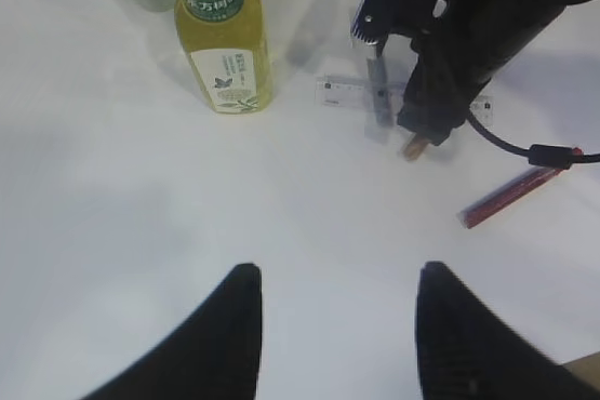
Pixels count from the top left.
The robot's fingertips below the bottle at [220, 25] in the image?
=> yes
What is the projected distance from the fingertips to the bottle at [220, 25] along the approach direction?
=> approx. 26.5 cm
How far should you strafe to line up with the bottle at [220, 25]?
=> 7.8 cm left
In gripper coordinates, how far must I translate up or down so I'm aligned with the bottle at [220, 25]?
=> 2.8 cm up
